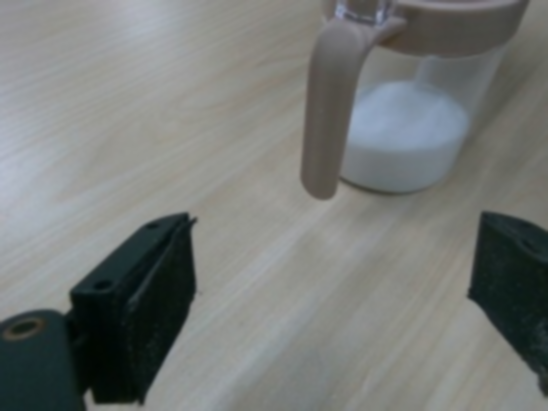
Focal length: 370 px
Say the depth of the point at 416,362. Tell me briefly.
Roughly 13.4 centimetres from the viewpoint.
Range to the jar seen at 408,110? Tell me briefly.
15.1 centimetres from the camera.
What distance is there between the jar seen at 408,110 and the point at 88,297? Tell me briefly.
The distance is about 13.4 centimetres.
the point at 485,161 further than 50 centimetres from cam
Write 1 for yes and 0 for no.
0
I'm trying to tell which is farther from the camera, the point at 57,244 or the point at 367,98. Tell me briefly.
The point at 57,244 is more distant.
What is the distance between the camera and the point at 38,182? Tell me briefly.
20.3 centimetres.
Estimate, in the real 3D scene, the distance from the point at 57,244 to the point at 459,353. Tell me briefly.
17.8 centimetres
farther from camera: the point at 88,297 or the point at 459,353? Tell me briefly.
The point at 459,353 is deeper.
